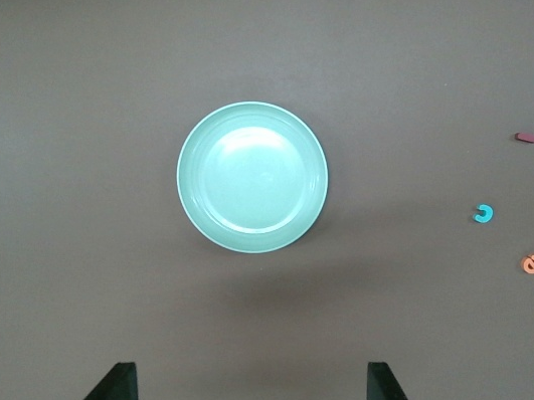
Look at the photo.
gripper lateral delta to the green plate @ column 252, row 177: Left by 2.4 cm
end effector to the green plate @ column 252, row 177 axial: 36.9 cm
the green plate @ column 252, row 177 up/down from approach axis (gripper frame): Up by 9.2 cm
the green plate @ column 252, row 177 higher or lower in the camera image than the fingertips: Higher
